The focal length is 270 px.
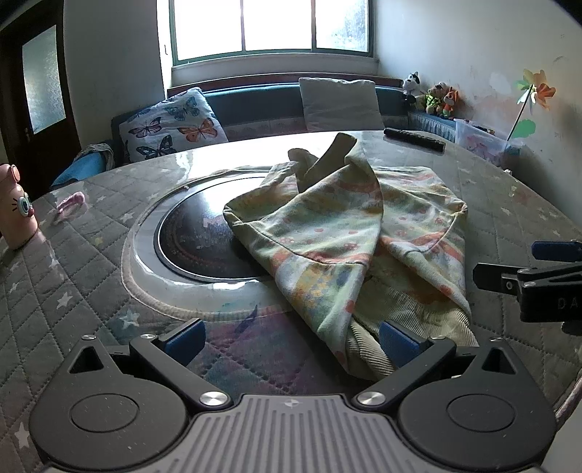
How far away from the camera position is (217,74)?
6.561 feet

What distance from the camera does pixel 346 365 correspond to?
15.7 cm

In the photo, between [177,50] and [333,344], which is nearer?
[333,344]

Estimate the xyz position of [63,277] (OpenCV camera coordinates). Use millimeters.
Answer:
(-282, 27, 240)

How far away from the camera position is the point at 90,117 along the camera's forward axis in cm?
139.8

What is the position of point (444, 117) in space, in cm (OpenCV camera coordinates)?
(114.7, -104.6, 162.3)

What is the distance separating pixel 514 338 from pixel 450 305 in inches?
3.12

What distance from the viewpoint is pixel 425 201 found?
30.3 cm

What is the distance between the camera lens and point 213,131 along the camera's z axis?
4.923 ft

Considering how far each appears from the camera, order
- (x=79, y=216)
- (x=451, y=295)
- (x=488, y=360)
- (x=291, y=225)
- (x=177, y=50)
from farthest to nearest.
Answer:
(x=177, y=50), (x=79, y=216), (x=291, y=225), (x=451, y=295), (x=488, y=360)

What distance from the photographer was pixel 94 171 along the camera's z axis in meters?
1.17

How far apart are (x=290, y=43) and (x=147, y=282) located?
2.85 meters

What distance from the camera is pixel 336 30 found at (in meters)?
2.08

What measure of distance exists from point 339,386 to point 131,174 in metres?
0.56

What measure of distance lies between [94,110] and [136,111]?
0.39 meters

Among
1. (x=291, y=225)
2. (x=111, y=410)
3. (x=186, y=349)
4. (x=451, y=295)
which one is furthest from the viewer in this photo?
(x=291, y=225)

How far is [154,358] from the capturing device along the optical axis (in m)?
0.08

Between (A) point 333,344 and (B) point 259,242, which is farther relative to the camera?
(B) point 259,242

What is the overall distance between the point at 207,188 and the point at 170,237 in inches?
5.07

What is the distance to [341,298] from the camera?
178 mm

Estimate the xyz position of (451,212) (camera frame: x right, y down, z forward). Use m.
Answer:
(0.207, -0.055, 0.306)

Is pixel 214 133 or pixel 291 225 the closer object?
pixel 291 225

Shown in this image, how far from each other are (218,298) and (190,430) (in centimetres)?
17.9
